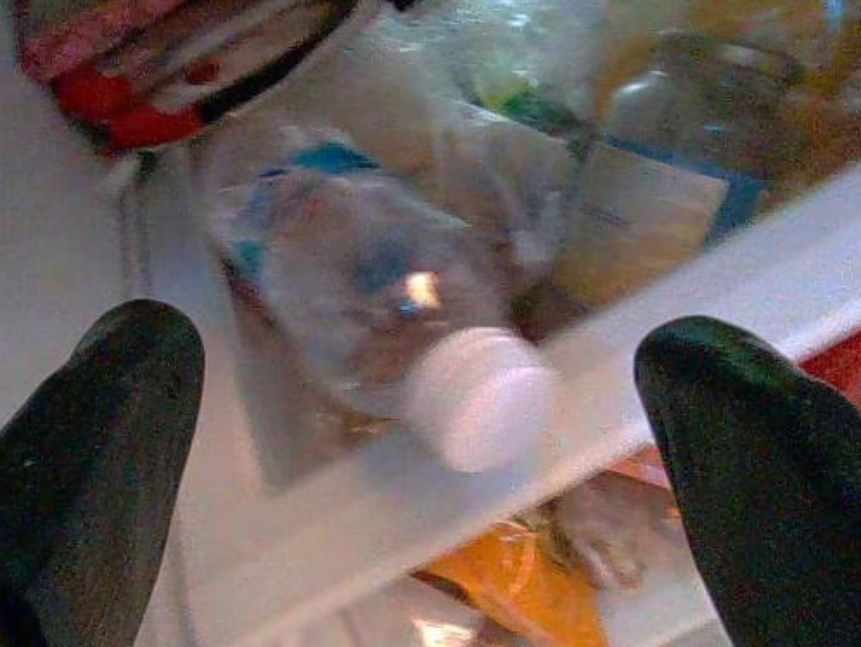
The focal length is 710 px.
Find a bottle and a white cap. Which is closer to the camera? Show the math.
Bottle: at (676, 173), depth ≈ 27.8 cm
White cap: at (481, 391), depth ≈ 14.3 cm
Depths: 14.3 < 27.8
Answer: white cap
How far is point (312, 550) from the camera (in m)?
0.166
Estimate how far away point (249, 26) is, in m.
0.287
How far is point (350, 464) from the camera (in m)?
0.173
